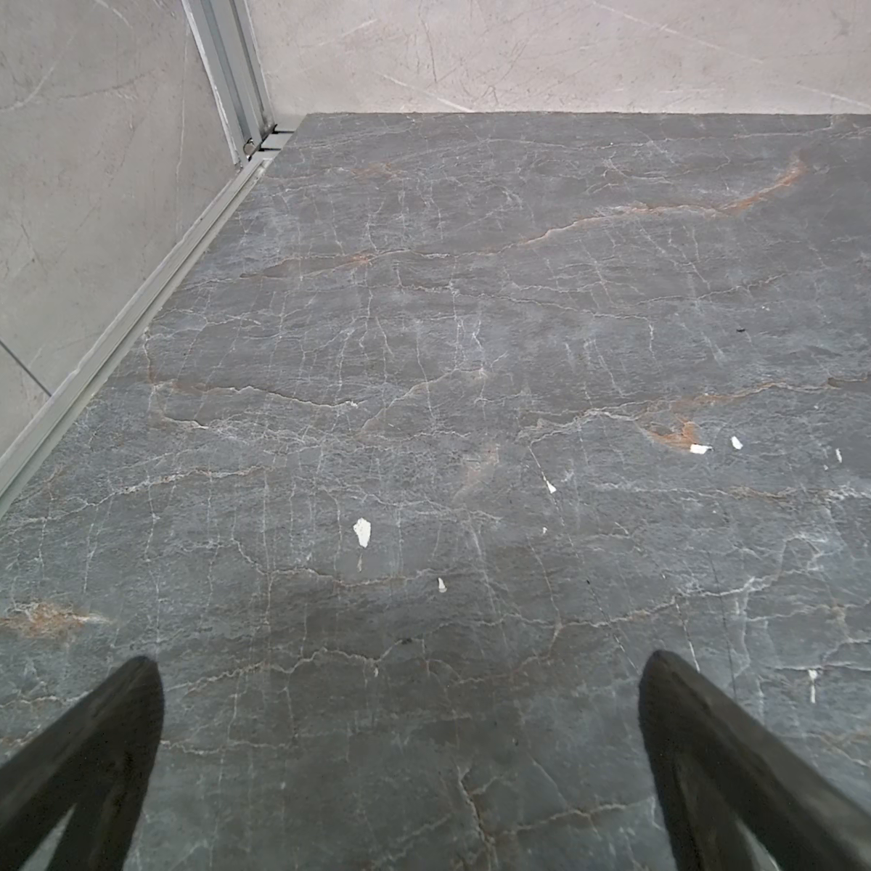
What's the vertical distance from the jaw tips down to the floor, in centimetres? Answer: 5.9 centimeters.
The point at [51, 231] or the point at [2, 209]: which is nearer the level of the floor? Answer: The point at [51, 231].
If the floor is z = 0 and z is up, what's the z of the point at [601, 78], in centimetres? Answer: 1.8 centimeters.
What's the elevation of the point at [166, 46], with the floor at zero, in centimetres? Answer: 6.7 centimeters.
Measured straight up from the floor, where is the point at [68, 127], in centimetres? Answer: 6.0 centimeters.
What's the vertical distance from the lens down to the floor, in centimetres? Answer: 16.4 centimeters.
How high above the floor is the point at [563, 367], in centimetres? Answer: 0.0 centimeters.
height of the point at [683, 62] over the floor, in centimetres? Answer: 2.6 centimeters.
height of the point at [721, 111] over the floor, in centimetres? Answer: 0.0 centimeters.
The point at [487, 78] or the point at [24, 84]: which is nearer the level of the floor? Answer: The point at [487, 78].
